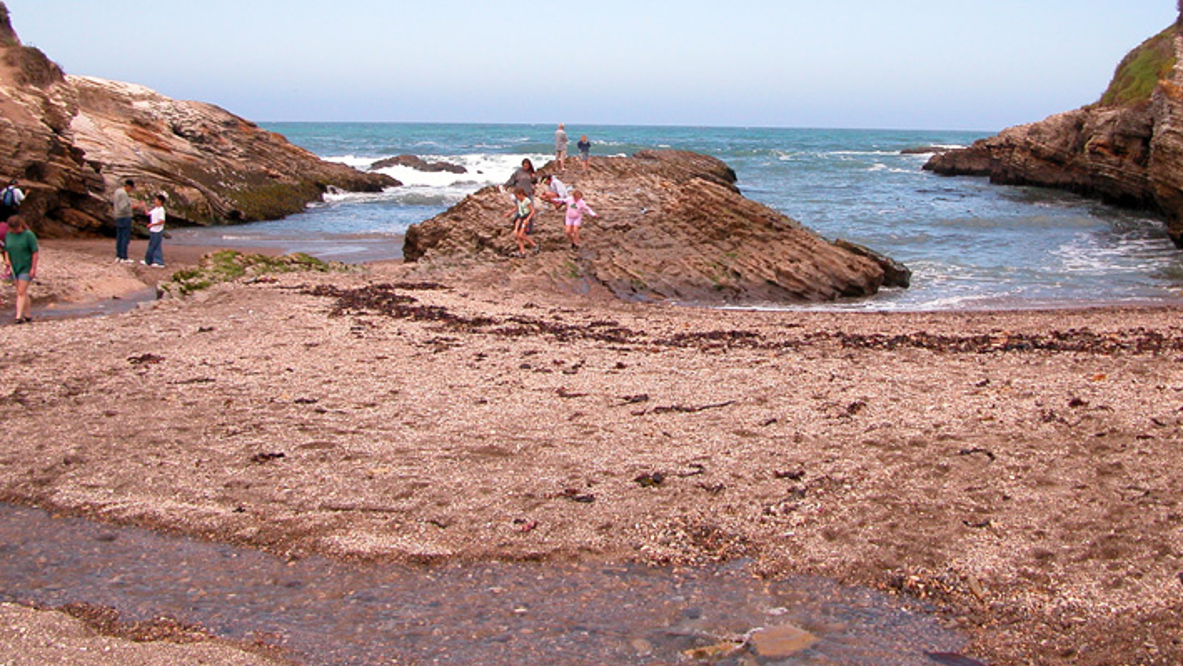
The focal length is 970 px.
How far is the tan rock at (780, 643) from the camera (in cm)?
446.5
